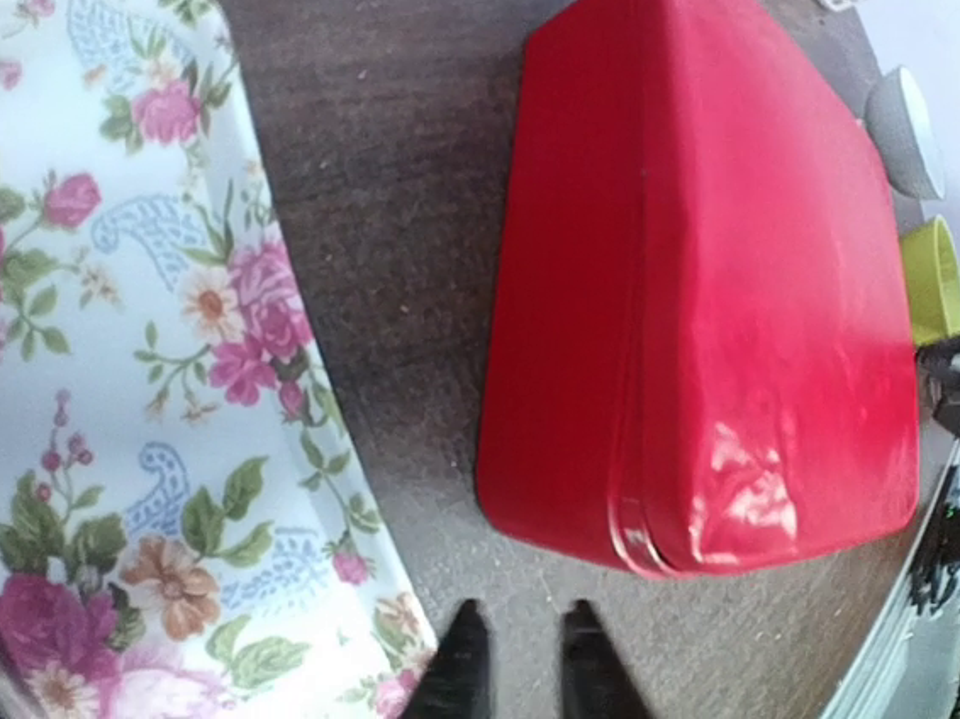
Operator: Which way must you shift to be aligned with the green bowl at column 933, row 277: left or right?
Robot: right
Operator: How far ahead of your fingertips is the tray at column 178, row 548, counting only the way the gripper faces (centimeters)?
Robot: 1.1 centimeters
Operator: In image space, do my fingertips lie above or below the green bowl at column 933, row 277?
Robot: below
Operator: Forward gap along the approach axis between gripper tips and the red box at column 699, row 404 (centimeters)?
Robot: 2.8 centimeters
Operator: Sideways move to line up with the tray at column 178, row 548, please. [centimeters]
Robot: left by 7.6 centimeters
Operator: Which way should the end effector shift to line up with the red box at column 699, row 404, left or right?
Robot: right
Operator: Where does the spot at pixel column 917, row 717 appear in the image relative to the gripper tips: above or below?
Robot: below
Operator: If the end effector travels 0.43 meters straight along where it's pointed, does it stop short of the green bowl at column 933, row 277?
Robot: no
